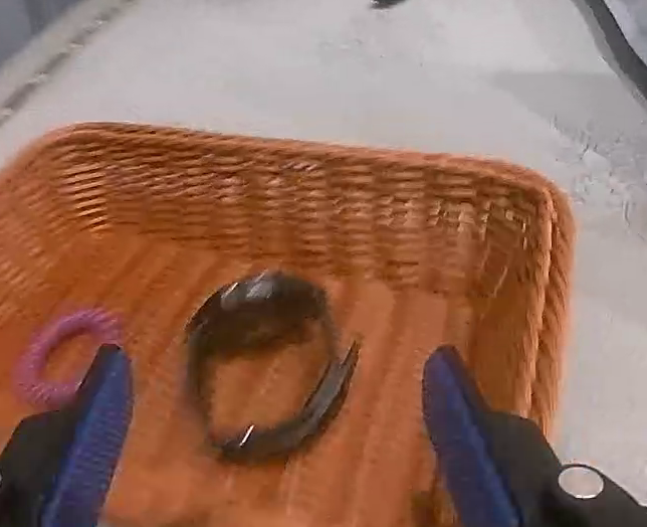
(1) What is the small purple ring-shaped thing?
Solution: A coiled hair tie or band
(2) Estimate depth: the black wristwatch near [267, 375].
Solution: 0.252m from the camera.
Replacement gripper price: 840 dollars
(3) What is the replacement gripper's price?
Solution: 840 dollars
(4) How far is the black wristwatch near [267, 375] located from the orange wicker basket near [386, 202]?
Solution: About 0.098m apart.
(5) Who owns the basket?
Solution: I can't tell who owns it from the photo.
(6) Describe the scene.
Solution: An orange woven basket sits on a pale, worn surface, with a dark looped band and a small purple ring inside it. Two gripper fingers with blue pads reach in from the bottom of the view.
